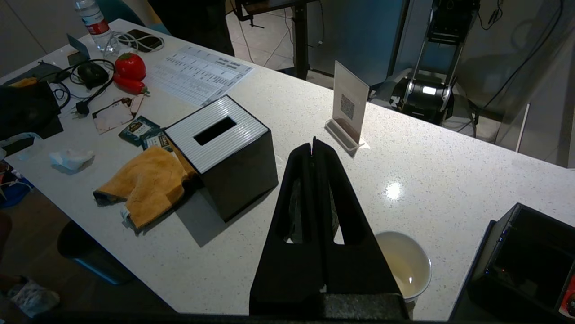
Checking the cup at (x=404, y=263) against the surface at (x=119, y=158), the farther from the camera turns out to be the surface at (x=119, y=158).
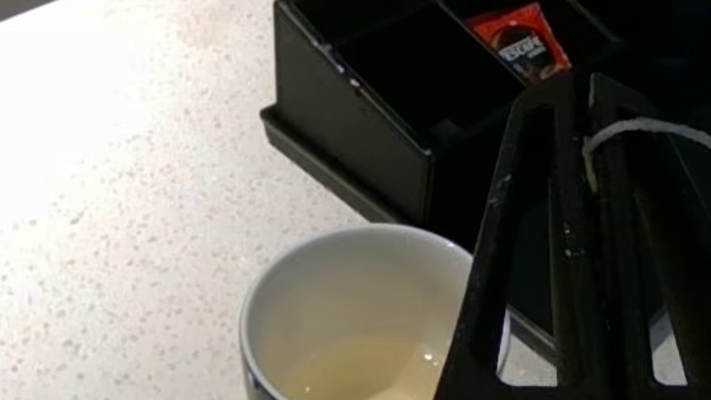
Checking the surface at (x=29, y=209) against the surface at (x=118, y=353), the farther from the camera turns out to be the surface at (x=29, y=209).
